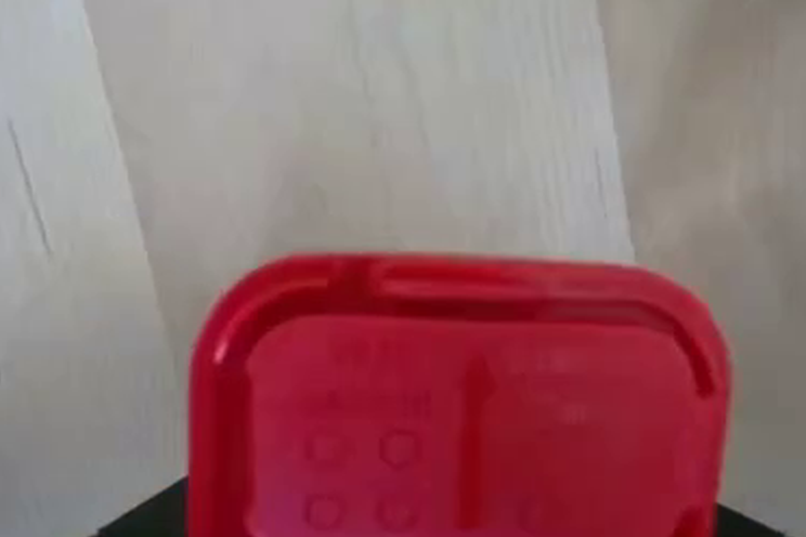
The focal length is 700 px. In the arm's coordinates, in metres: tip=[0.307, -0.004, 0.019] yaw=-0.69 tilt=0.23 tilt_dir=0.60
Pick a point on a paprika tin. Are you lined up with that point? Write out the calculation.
Paprika tin: pixel (460, 494)
Where the gripper would land: (425, 479)
Gap right in the image ≈ -0.005 m (measured in the arm's xy plane; from this camera angle, the point appears right of the landing spot)
Gap up in the image ≈ 0.014 m (measured in the arm's xy plane; from this camera angle, the point appears below the landing spot)
Image right, in the arm's axes = (cos(yaw), sin(yaw)) = (cos(-0.69), sin(-0.69)) = (0.771, -0.637)
Image up, in the arm's axes = (-sin(yaw), cos(yaw)) = (0.637, 0.771)
Move = gap right · image right + gap up · image up = -0.005 · (0.771, -0.637) + 0.014 · (0.637, 0.771) = (0.005, 0.014) m
Target = tip + move = (0.307, -0.004) + (0.005, 0.014) = (0.312, 0.010) m
Length of the move = √(0.005² + 0.014²) = 0.015 m
Lined up (within 0.02 m)? 0.015 < 0.02, so yes
